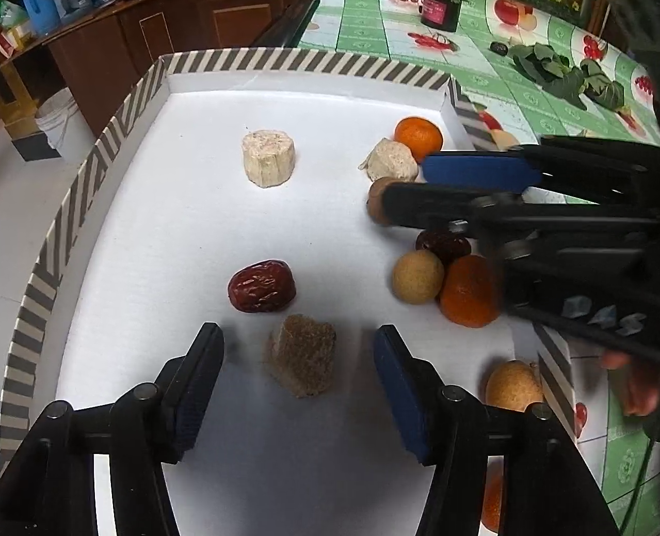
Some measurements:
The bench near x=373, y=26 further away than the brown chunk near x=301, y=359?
yep
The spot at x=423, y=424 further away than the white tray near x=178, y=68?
nope
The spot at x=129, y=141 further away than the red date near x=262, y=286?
yep
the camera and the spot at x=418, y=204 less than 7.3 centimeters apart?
nope
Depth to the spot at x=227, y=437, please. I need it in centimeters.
10.8 centimeters
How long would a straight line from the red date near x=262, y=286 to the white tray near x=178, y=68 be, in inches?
7.4 inches
